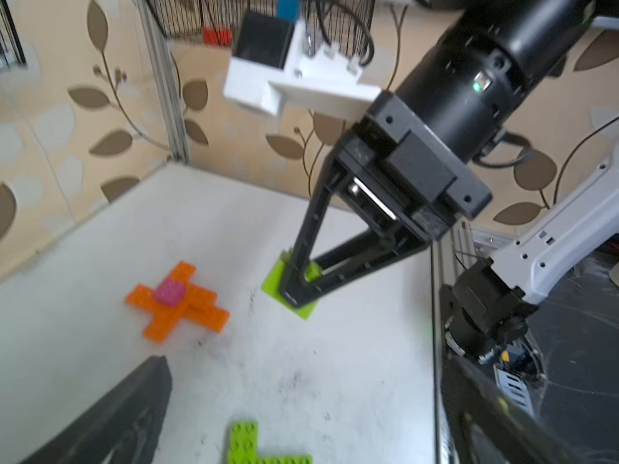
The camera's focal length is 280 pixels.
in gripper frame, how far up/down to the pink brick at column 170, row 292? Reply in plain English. The up/down move of the end effector in its own frame that lines it up with the pink brick at column 170, row 292 is 20.9 cm down.
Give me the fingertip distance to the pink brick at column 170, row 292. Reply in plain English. The pink brick at column 170, row 292 lies roughly 40.0 cm from the fingertips.
